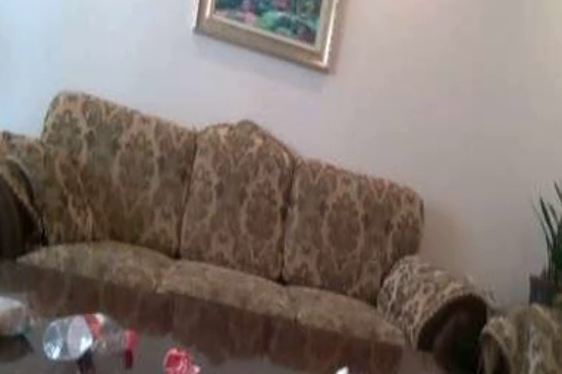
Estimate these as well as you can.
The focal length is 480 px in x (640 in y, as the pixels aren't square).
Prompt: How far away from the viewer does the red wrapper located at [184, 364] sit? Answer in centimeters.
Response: 90.8cm

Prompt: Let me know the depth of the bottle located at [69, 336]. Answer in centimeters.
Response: 90.5cm

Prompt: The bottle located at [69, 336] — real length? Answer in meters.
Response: 0.192m

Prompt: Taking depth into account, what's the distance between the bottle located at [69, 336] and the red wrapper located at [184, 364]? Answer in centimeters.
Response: 22.2cm

